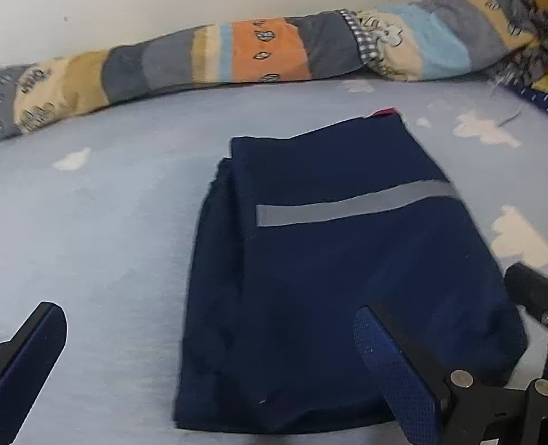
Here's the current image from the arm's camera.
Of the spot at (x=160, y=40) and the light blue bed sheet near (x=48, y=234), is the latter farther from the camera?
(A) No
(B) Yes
(A) No
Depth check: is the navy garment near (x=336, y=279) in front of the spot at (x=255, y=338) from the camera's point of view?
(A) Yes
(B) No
(B) No
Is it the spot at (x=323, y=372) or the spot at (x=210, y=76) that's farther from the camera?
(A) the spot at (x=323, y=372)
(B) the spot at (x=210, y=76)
(B) the spot at (x=210, y=76)
